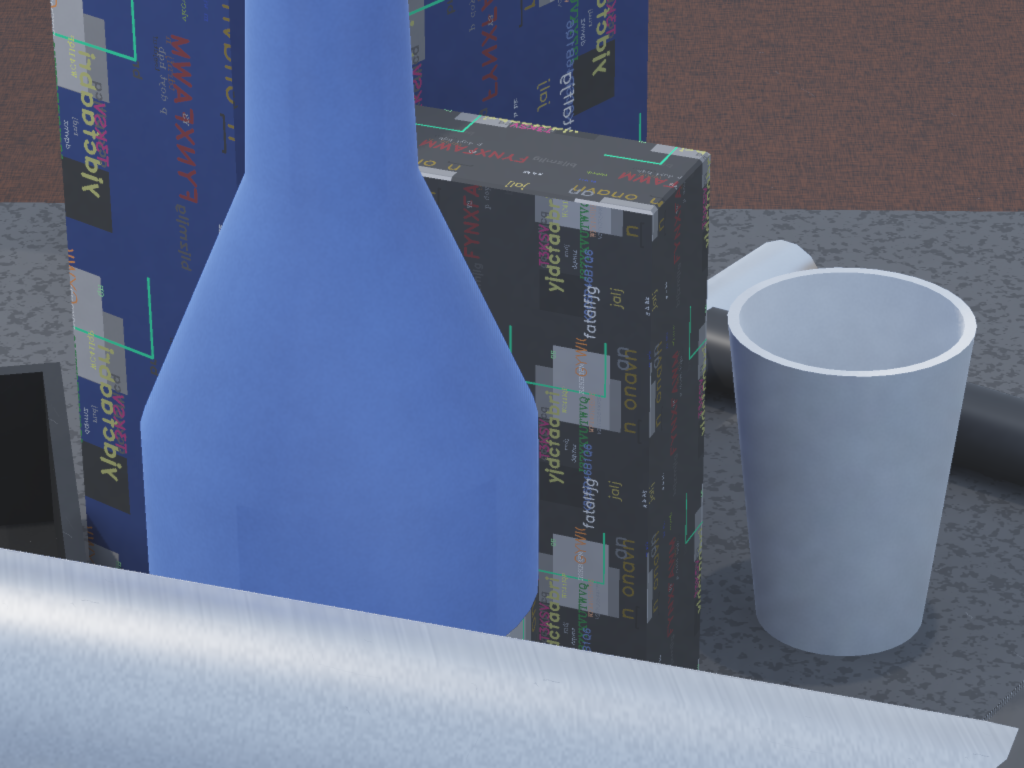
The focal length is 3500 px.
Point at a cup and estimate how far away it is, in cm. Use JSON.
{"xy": [846, 448], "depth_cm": 90.8}
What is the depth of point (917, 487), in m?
0.921
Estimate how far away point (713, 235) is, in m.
1.188
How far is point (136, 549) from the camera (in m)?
0.910
